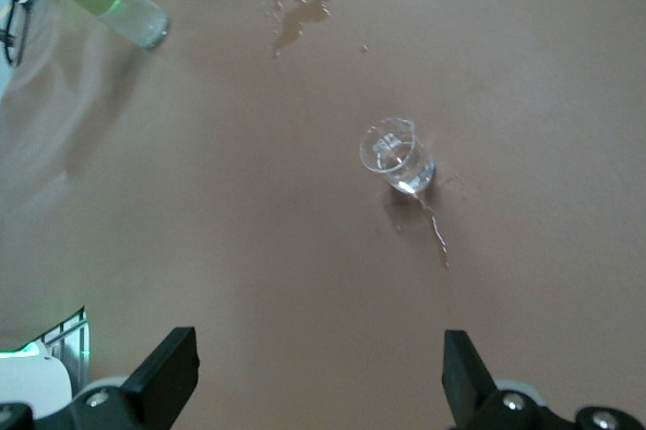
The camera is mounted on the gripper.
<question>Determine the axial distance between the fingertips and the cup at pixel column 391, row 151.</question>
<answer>Approximately 23.0 cm.</answer>
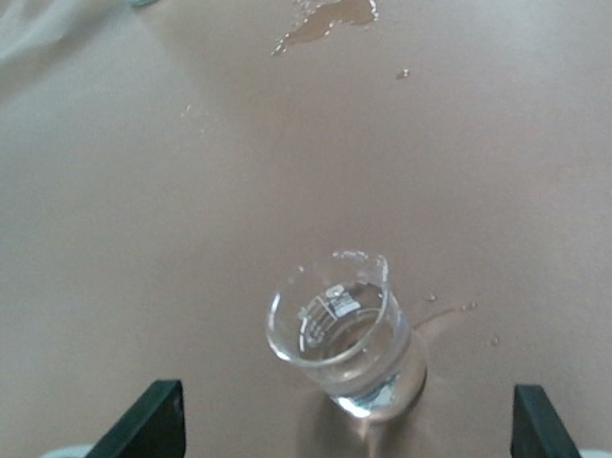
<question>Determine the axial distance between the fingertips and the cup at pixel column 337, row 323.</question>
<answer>Approximately 7.8 cm.</answer>
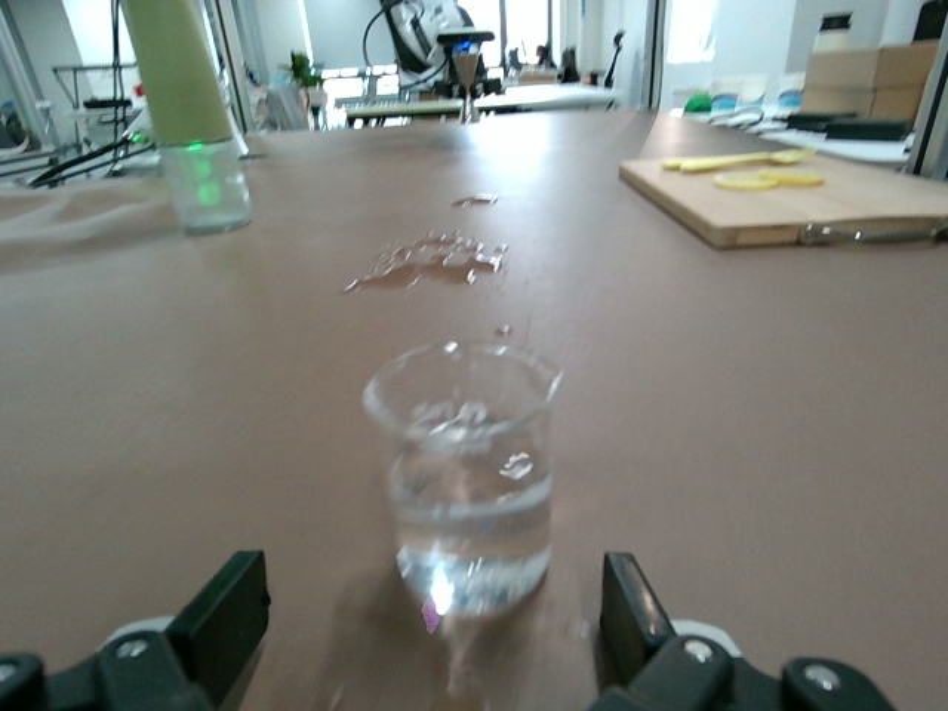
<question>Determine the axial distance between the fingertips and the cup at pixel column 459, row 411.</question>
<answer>Approximately 8.6 cm.</answer>
